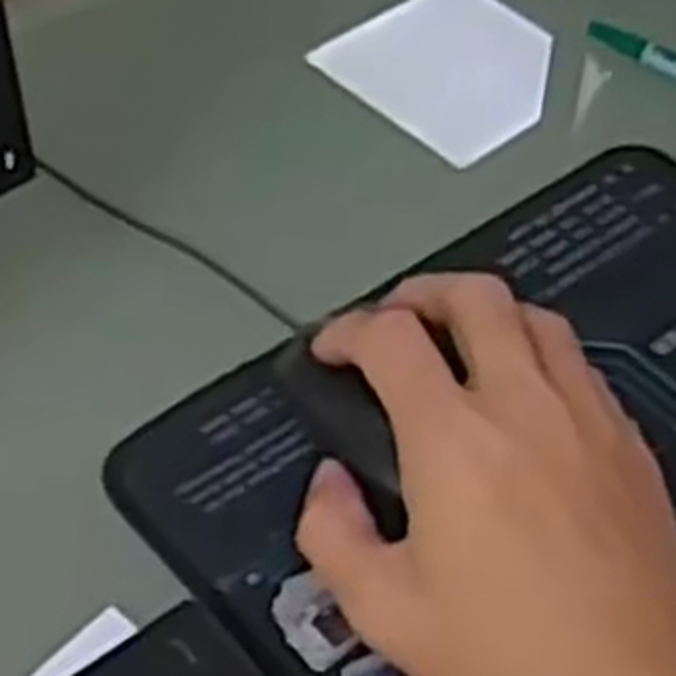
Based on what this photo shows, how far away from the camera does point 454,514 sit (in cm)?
38.2

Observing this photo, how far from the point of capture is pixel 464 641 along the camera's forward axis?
1.259 ft

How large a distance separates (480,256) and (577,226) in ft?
0.126

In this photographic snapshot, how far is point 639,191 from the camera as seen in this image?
543 mm

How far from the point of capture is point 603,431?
39.9 centimetres

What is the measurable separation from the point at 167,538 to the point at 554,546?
12.2 cm

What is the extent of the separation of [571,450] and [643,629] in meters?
0.049

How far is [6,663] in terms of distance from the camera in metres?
0.435

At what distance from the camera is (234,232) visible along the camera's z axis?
0.573 meters

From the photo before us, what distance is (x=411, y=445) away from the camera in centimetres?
39.1

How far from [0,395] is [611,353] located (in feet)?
0.755

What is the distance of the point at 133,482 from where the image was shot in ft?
1.475

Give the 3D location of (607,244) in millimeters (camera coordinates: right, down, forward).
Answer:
(97, -33, 525)

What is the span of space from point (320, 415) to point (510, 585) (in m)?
0.096

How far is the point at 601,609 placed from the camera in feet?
1.217

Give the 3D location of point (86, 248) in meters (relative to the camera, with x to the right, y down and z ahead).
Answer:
(-0.093, -0.033, 0.560)

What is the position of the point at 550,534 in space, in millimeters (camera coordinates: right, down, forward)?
(54, 50, 375)
